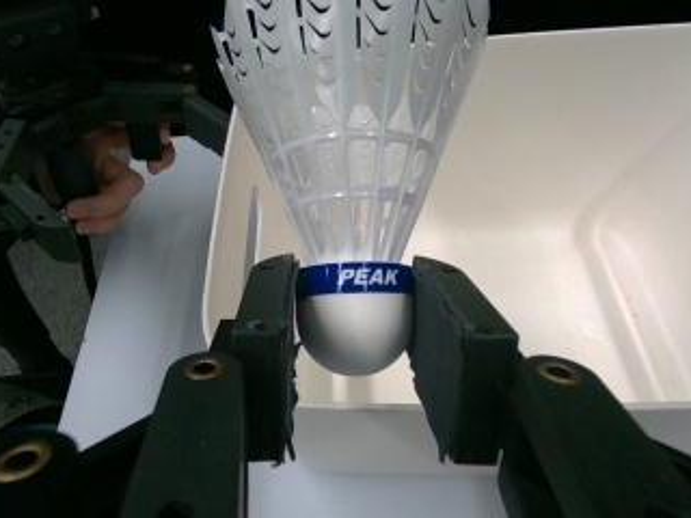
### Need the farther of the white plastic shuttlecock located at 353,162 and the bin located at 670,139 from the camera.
bin

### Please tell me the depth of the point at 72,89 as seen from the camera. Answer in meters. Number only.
0.228

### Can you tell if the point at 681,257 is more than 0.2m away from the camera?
yep

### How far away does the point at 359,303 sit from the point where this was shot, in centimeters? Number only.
8.7

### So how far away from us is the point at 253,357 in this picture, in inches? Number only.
2.8

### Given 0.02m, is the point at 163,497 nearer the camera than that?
nope

